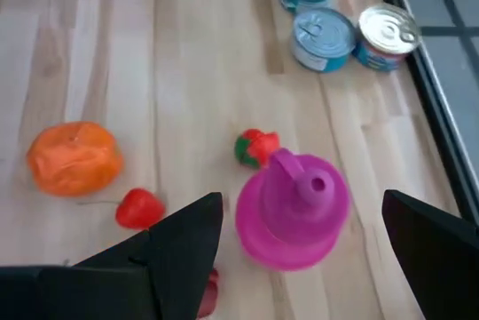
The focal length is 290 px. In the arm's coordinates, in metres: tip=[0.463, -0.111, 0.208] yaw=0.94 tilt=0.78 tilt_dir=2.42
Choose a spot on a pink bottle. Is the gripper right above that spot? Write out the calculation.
Pink bottle: at (293, 209)
Spot straight below the gripper: (298, 223)
Gap right in the picture ≈ -0.003 m
Gap up in the picture ≈ 0.005 m
Picture right, in the arm's axes = (cos(yaw), sin(yaw)) = (cos(0.94), sin(0.94)) = (0.590, 0.808)
Picture up, in the arm's axes = (-sin(yaw), cos(yaw)) = (-0.808, 0.590)
Move = gap right × picture right + gap up × picture up = -0.003 × (0.590, 0.808) + 0.005 × (-0.808, 0.590) = (-0.006, 0.001) m
New position = tip + move = (0.463, -0.111) + (-0.006, 0.001) = (0.457, -0.110) m
Length of the move = √((-0.006)² + 0.001²) = 0.006 m
Lined up (within 0.02 m)? 0.006 < 0.02, so yes
